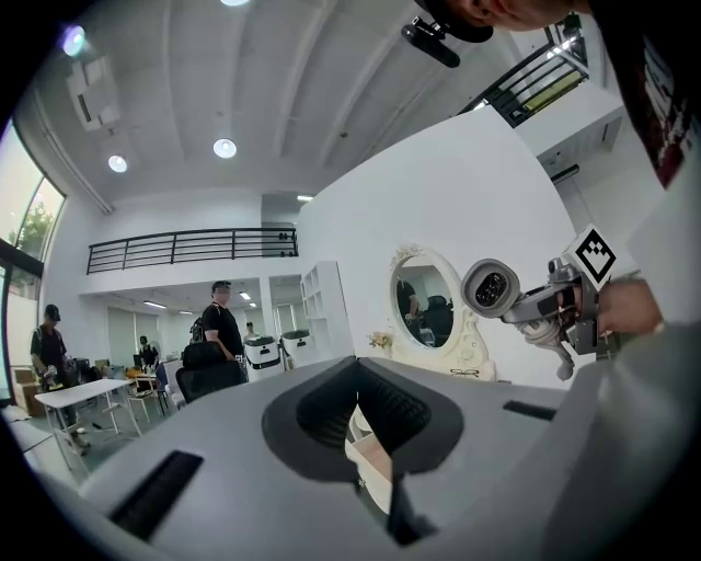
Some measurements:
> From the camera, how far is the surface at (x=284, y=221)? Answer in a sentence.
The surface at (x=284, y=221) appears at a camera distance of 568.1 cm.
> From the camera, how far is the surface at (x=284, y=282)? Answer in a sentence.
The surface at (x=284, y=282) appears at a camera distance of 439.0 cm.
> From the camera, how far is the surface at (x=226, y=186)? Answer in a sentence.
The surface at (x=226, y=186) appears at a camera distance of 357.1 cm.
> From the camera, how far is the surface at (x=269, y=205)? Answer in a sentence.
The surface at (x=269, y=205) appears at a camera distance of 496.9 cm.
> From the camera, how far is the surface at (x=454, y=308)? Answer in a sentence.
The surface at (x=454, y=308) appears at a camera distance of 73.5 cm.
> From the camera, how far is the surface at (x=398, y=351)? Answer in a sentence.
The surface at (x=398, y=351) appears at a camera distance of 109.8 cm.
